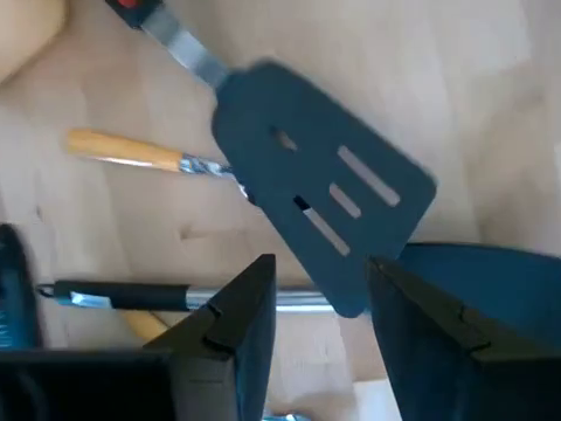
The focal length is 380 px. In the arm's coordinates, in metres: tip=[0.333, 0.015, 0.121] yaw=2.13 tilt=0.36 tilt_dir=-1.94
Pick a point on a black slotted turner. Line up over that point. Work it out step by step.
Black slotted turner: pixel (321, 199)
Where the gripper would land: (349, 230)
Offset right in the image: about -0.015 m
Offset up in the image: about 0.017 m
Image right, in the arm's axes = (cos(yaw), sin(yaw)) = (cos(2.13), sin(2.13)) = (-0.531, 0.848)
Image up, in the arm's axes = (-sin(yaw), cos(yaw)) = (-0.848, -0.531)
Move = offset right * image right + offset up * image up = -0.015 * (-0.531, 0.848) + 0.017 * (-0.848, -0.531) = (-0.006, -0.022) m
Target = tip + move = (0.333, 0.015) + (-0.006, -0.022) = (0.327, -0.007) m
Distance to move = sqrt((-0.006)^2 + (-0.022)^2) = 0.023 m
Lined up before moving (within 0.02 m)? 0.023 >= 0.02, so no
